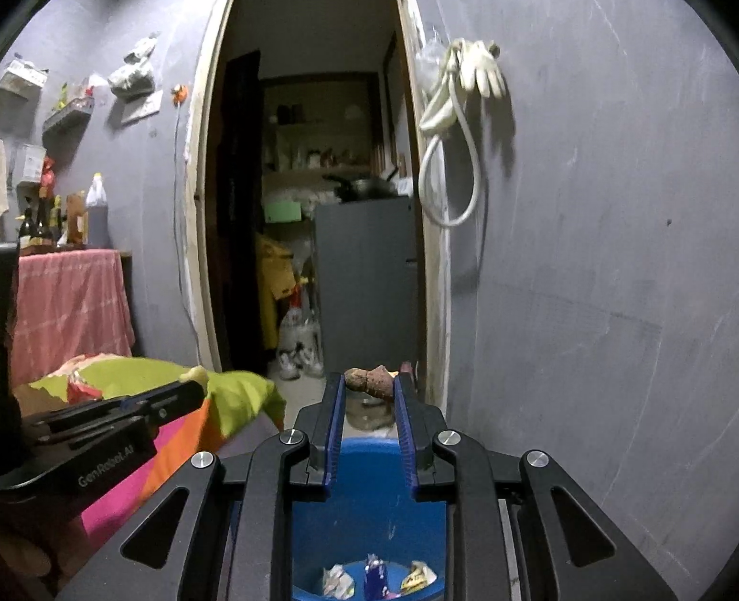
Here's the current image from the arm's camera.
From the lens, pixel (316, 249) is about 44.7 inches away.
Of pixel (354, 89) and pixel (202, 234), the one in front from the camera's view is pixel (202, 234).
Out of pixel (182, 257) and pixel (267, 100), the one further from the camera is pixel (267, 100).
From pixel (431, 521) to pixel (354, 89) it is 98.6 inches.
Relative to the camera, pixel (215, 190) sits at a depth of 33.2 inches.
